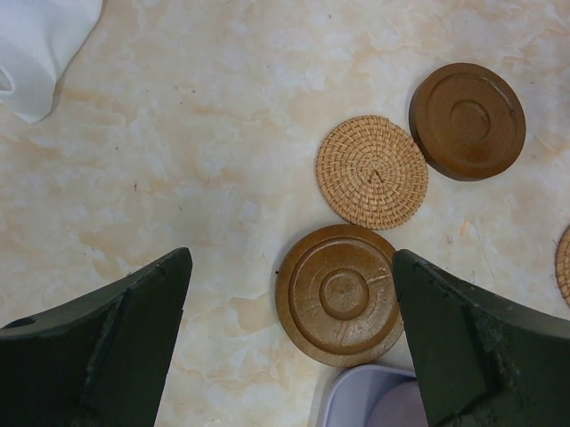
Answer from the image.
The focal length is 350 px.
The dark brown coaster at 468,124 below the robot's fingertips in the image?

no

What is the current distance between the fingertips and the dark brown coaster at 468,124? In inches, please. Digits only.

9.8

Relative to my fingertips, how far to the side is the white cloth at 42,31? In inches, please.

left 7.3

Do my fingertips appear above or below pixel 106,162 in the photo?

below

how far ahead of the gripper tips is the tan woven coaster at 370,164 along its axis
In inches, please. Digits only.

5.6

